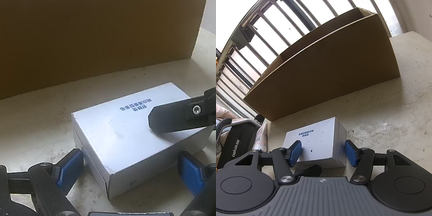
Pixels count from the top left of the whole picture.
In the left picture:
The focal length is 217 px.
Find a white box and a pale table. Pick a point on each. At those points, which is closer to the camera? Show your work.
White box: pixel (127, 127), depth ≈ 13.6 cm
Pale table: pixel (0, 132), depth ≈ 17.1 cm
Depths: 13.6 < 17.1
Closer: white box
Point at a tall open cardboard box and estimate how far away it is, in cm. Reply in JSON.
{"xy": [55, 34], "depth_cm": 18.9}
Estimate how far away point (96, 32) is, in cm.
20.9
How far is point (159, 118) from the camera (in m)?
0.127
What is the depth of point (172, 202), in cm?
13.9
